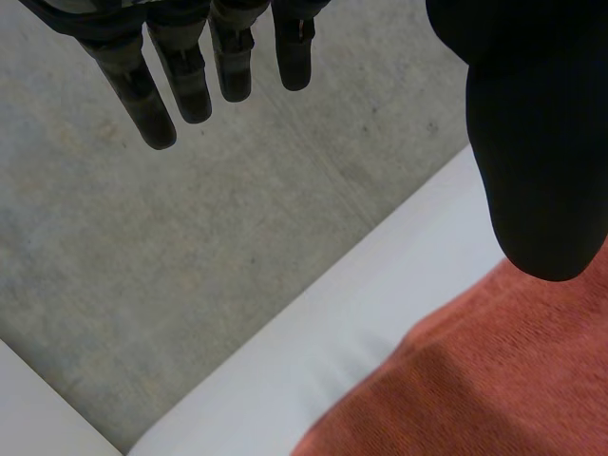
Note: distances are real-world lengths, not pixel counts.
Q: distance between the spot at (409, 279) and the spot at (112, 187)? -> about 473 millimetres
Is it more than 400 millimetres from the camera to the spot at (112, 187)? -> yes
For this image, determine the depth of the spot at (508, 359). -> about 235 millimetres
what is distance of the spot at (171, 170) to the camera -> about 608 millimetres
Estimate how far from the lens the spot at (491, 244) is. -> about 358 millimetres
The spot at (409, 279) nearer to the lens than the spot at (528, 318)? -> no
